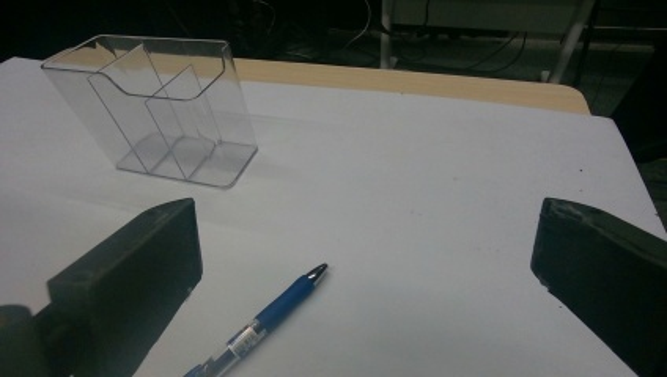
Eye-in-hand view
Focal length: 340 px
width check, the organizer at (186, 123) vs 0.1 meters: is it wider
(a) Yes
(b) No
(a)
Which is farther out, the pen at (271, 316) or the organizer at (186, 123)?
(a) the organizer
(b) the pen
(a)
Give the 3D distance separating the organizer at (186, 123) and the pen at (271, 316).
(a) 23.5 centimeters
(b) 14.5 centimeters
(b)
